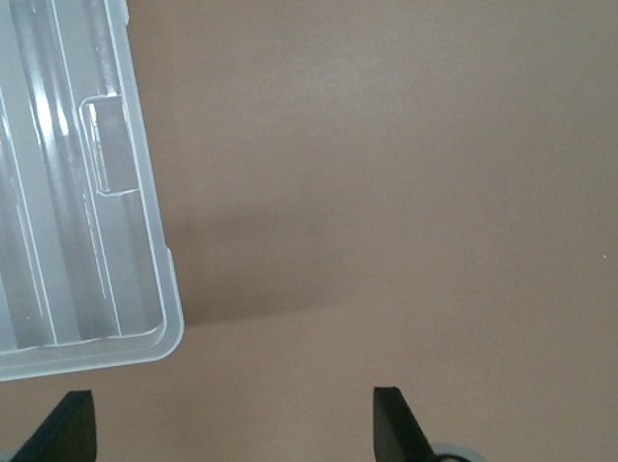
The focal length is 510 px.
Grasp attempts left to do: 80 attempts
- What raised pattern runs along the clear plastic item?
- It has long parallel ridges running along it.
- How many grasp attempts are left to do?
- There are 80 grasp attempts left to do.
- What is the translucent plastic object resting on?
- It is resting on a plain brown surface.
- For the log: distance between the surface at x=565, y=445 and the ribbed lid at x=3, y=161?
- roughly 31.5 in
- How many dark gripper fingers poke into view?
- Two gripper fingers.
